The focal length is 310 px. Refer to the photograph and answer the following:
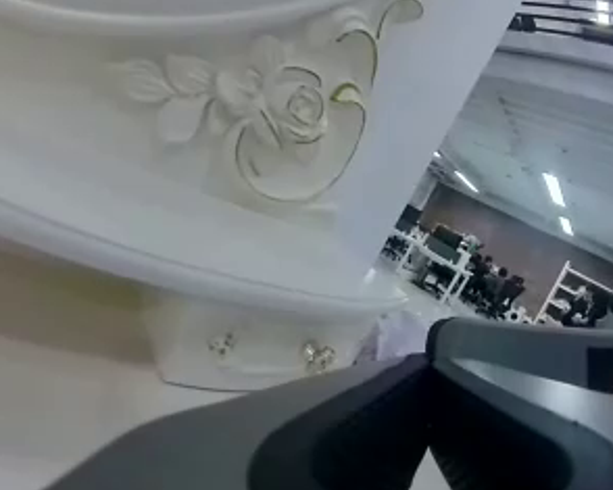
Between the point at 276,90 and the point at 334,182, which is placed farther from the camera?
the point at 334,182

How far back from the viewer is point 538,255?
3824 mm

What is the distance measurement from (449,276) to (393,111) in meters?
5.092

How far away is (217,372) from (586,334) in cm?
19.8

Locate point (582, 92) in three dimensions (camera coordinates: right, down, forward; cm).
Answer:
(191.3, -110.9, 150.0)

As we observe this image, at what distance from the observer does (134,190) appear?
23.7 cm

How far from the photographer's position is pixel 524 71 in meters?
1.883

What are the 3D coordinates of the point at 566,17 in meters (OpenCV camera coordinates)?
(2.222, -2.139, 1.762)

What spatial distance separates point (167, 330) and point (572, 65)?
2.804 meters

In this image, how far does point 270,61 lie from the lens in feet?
0.767

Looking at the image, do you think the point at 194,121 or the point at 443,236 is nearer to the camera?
the point at 194,121

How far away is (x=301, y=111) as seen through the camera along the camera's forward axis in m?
0.249

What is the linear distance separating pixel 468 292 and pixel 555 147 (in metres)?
2.910

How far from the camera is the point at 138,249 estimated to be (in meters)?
0.141

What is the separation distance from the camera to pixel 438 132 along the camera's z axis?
42.3cm

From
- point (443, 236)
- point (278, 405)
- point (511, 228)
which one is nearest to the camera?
point (278, 405)

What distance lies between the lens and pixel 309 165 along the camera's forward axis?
0.302 metres

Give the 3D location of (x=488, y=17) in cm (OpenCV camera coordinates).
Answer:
(25.1, -35.0, 34.7)

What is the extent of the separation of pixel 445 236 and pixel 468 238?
0.398 metres

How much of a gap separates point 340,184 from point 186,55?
0.669 ft

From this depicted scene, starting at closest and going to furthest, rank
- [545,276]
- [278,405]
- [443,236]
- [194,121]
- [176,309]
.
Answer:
[278,405] → [176,309] → [194,121] → [545,276] → [443,236]

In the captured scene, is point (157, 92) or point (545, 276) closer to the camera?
point (157, 92)

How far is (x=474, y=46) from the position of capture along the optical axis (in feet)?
1.189
